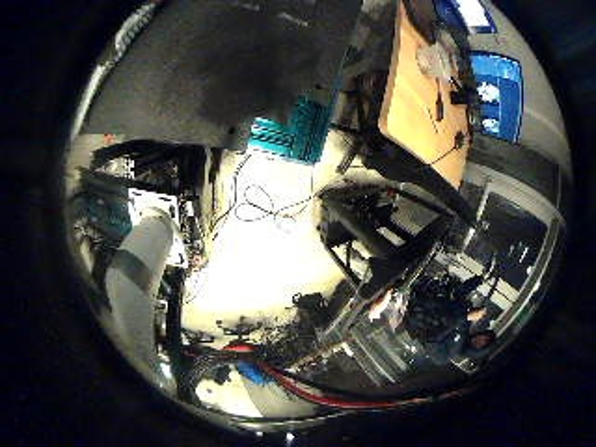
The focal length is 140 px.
Could you work out the distance between the wooden tabletop at pixel column 423, row 94 and the spot at column 373, row 108? [inches]

33.9

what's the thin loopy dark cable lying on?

It's lying on the pale, brightly lit floor.

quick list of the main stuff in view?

wooden table, dark grey surface, teal object, cables, pale tube, blue wall panels

Looking at this photo, is the pale floor at pixel column 270, row 261 or the wooden tabletop at pixel column 423, row 94 farther from where the picture was taken?

pale floor

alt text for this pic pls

Fisheye view of a cluttered workspace with a wooden table, loose cables and a bright floor.

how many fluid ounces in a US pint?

There are 16 US fluid ounces in a US pint.

